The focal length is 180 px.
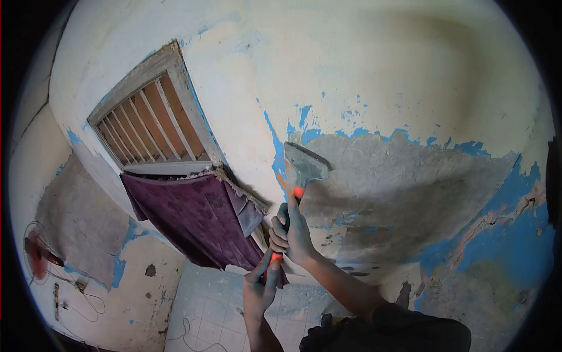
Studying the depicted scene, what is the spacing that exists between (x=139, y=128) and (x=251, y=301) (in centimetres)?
57.2

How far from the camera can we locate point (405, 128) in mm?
259

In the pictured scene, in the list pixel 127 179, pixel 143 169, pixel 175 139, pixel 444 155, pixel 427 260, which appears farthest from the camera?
pixel 427 260

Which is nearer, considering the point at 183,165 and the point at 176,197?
the point at 183,165

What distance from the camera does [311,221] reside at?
1.844 ft

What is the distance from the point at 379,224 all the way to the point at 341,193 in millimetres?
223

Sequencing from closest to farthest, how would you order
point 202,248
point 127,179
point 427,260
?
point 127,179 < point 427,260 < point 202,248

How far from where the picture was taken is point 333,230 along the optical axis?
591mm

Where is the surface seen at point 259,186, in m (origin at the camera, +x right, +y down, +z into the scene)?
(-0.066, 0.009, 0.460)

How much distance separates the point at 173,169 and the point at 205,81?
34.6 cm

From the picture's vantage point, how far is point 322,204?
475mm

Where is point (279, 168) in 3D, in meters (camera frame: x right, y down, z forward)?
(-0.012, -0.030, 0.385)

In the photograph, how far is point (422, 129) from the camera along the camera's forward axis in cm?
24.9

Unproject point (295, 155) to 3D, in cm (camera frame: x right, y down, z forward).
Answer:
(2.0, -5.0, 33.0)

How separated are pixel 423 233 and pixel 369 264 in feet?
1.41

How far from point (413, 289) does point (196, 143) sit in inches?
54.56

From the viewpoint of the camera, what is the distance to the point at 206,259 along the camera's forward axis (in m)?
1.14

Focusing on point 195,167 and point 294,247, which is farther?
point 195,167

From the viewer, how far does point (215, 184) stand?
45.6 cm

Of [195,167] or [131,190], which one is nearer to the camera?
[195,167]

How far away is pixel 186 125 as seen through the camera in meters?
0.38

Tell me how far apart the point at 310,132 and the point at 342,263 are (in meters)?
0.82

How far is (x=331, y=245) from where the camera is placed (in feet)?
2.31
